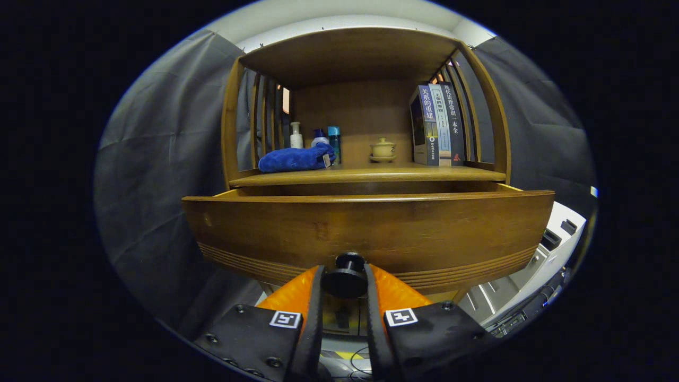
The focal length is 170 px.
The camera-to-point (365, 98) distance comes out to 21.6 inches.
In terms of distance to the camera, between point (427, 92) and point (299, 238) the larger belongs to point (427, 92).
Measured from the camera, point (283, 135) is 21.4 inches away.
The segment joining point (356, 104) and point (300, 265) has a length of 24.8 inches.
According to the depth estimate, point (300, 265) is 6.5 inches from the camera.
